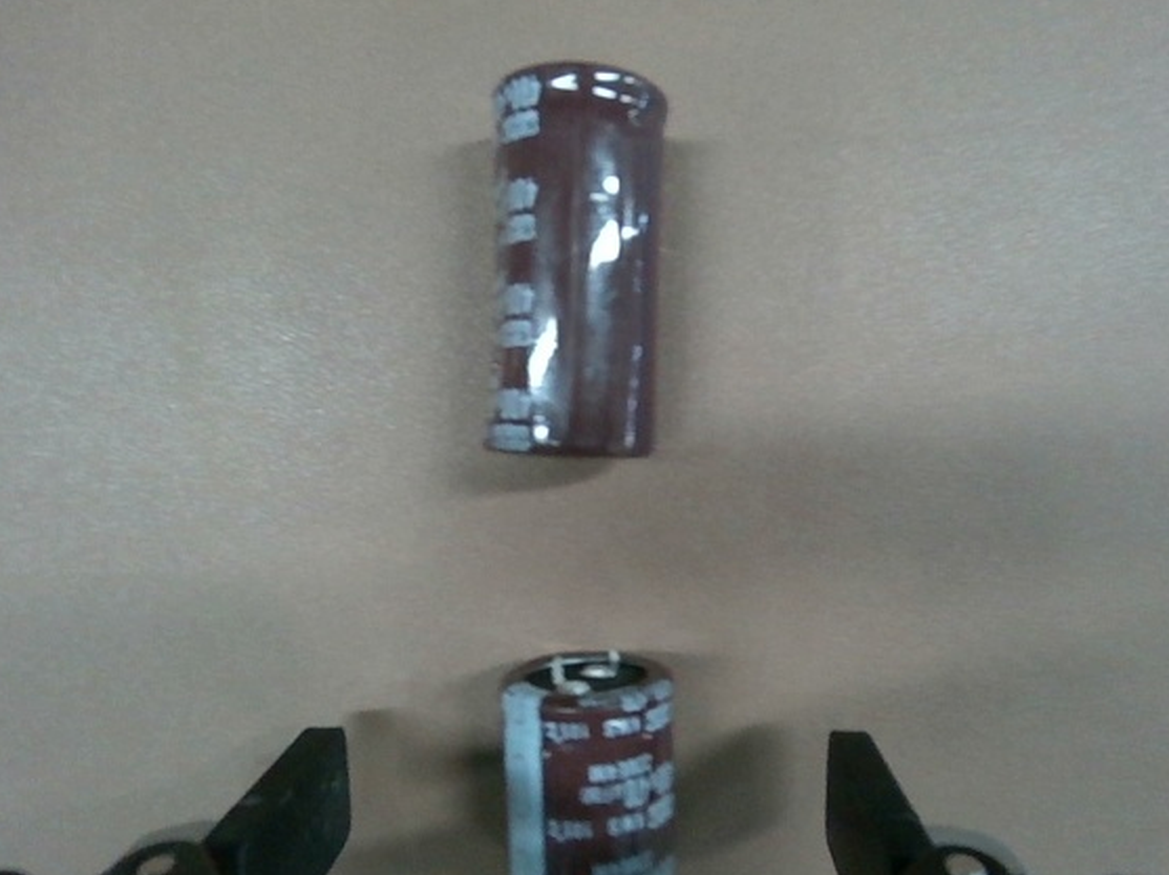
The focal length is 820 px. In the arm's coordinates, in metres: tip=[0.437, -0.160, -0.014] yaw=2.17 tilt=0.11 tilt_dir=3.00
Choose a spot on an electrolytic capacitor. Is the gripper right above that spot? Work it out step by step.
Electrolytic capacitor: pixel (590, 817)
Going straight down, the gripper lands at: (587, 776)
Offset right in the image ≈ 0.000 m
Offset up in the image ≈ 0.006 m, after correcting for the viewing angle (in raw pixels, the point is below the landing spot)
Image right, in the arm's axes = (cos(yaw), sin(yaw)) = (cos(2.17), sin(2.17)) = (-0.564, 0.826)
Image up, in the arm's axes = (-sin(yaw), cos(yaw)) = (-0.826, -0.564)
Move = offset right · image right + offset up · image up = 0.000 · (-0.564, 0.826) + 0.006 · (-0.826, -0.564) = (-0.005, -0.003) m
New position = tip + move = (0.437, -0.160) + (-0.005, -0.003) = (0.432, -0.163) m
Length of the move = √((-0.005)² + (-0.003)²) = 0.006 m
Lined up (within 0.02 m)? 0.006 < 0.02, so yes
